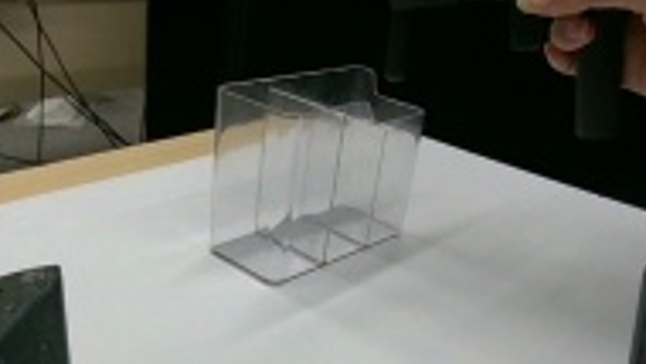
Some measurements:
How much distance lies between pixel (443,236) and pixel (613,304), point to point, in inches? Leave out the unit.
4.8
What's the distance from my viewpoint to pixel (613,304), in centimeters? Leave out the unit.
46.2
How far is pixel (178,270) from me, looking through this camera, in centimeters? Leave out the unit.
42.9
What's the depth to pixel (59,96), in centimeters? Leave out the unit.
181.5
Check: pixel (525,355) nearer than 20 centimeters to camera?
nope
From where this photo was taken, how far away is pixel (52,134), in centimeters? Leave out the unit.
201.0
